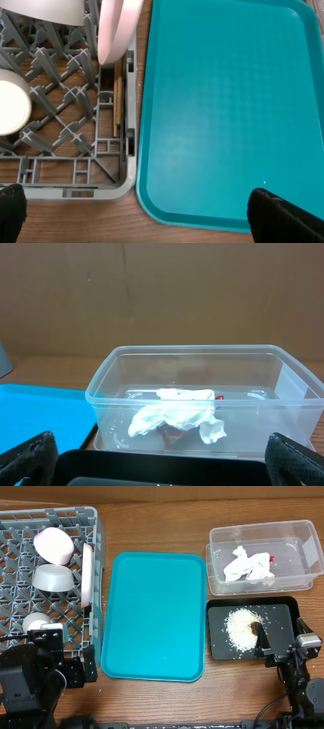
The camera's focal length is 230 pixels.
is the rack seen at x=51, y=190 more right than the gripper fingers
(Y/N) N.
How far forward along the gripper's pointing direction does the rack seen at x=51, y=190 sit relative to the gripper's fingertips? About 9.3 cm.
